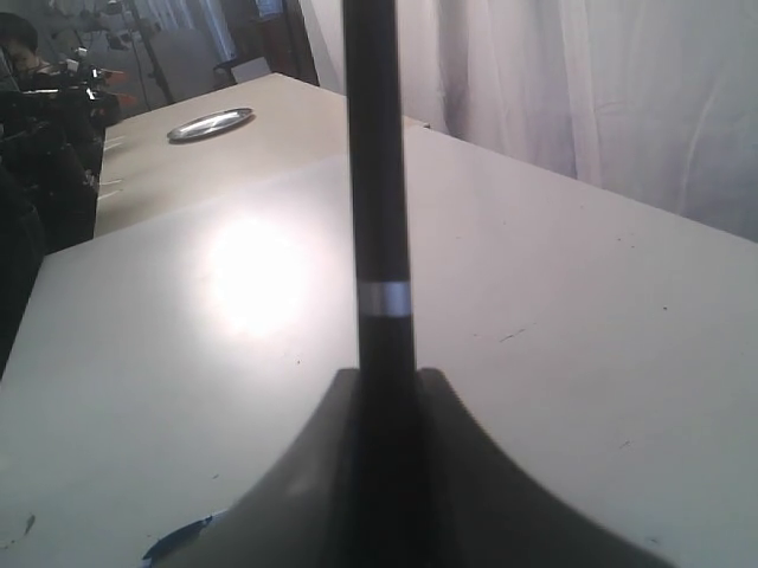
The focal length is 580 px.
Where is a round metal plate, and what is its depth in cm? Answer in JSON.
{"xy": [217, 123], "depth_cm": 163.6}
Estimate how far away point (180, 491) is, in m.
0.455
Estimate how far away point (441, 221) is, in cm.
76.8
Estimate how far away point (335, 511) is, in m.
0.075
